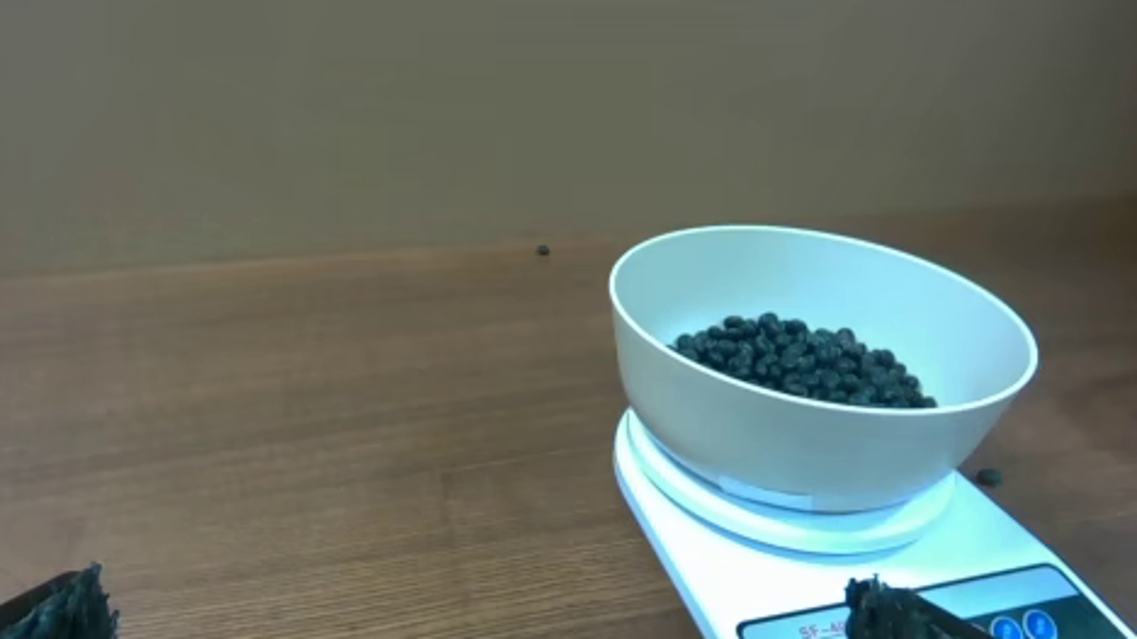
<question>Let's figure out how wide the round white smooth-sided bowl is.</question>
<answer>5.4 inches</answer>
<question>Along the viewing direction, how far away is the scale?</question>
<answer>12.0 inches</answer>
